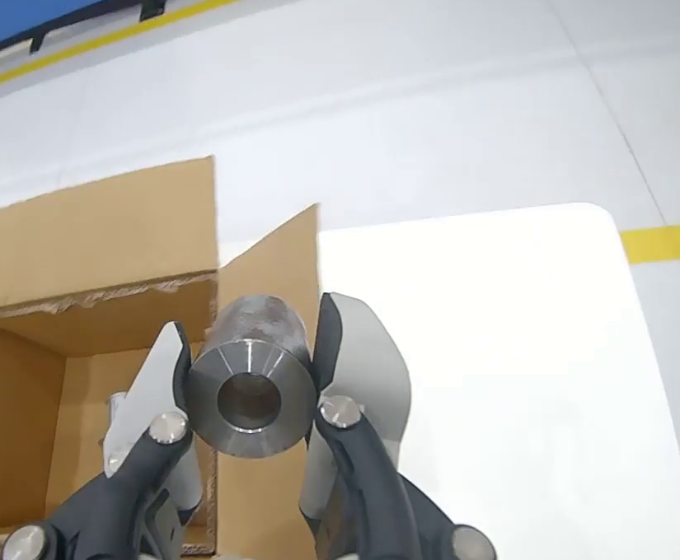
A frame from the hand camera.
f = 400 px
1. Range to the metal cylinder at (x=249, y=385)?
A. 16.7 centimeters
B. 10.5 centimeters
B.
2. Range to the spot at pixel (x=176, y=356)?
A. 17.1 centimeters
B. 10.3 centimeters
B.
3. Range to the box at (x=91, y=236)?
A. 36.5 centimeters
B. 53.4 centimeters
A.
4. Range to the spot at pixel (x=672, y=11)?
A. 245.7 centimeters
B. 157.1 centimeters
B.
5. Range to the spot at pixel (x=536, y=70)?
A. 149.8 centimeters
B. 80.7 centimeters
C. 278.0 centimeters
A.
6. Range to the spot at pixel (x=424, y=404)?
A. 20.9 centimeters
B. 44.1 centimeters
B.
